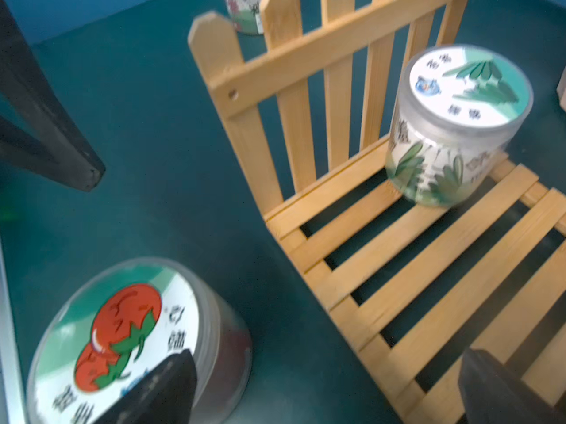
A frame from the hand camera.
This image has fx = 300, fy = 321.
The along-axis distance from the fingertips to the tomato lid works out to 3.4 centimetres.
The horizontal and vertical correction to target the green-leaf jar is 8.1 centimetres right and 4.3 centimetres up.
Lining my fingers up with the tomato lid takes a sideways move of 9.9 centimetres left.
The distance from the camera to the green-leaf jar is 18.8 centimetres.
